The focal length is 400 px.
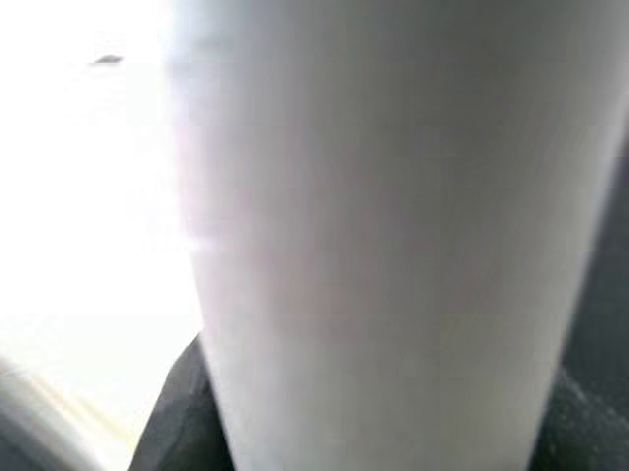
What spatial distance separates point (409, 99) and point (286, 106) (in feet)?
0.043

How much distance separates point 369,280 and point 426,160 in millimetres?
16

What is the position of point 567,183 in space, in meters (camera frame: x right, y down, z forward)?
(0.037, -0.007, 0.059)

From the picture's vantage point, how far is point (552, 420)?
0.203 feet

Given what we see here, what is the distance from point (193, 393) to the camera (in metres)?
0.062

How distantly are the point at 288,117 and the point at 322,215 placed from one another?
0.038 ft

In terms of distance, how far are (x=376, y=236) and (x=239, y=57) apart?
0.025 metres

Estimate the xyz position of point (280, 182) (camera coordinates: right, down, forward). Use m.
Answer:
(-0.004, -0.006, 0.046)

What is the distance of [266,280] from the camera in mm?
52

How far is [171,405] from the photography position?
60 mm

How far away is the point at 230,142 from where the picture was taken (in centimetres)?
4.7

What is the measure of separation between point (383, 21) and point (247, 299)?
0.037 metres

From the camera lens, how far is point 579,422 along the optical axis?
60 mm

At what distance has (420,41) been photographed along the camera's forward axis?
0.038 meters

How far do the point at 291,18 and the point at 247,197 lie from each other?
20mm

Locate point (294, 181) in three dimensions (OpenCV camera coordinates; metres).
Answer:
(-0.002, -0.006, 0.046)

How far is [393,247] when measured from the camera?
4.7 cm

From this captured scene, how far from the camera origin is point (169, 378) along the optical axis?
65mm
